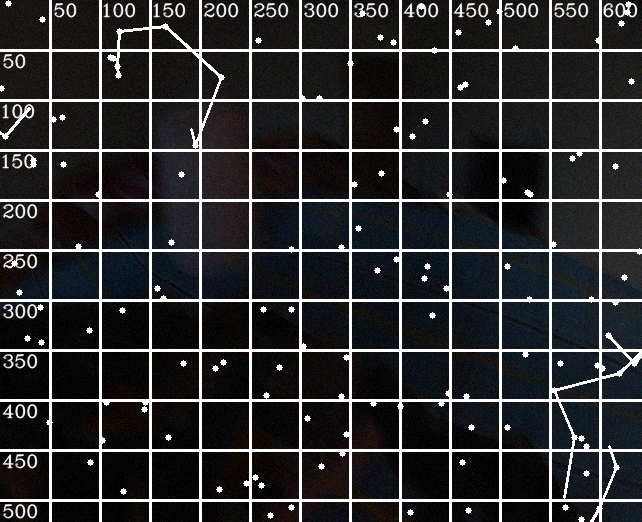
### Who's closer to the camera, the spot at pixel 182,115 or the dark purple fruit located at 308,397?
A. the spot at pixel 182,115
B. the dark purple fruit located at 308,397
B

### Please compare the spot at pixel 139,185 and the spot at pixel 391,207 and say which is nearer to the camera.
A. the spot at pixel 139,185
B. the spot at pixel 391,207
B

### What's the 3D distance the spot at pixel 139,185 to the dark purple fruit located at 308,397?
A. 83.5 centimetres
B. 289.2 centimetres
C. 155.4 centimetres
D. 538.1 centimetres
B

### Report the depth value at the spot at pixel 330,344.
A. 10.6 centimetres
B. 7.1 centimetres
A

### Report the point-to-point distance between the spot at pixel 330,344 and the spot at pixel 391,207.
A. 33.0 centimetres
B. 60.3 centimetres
A

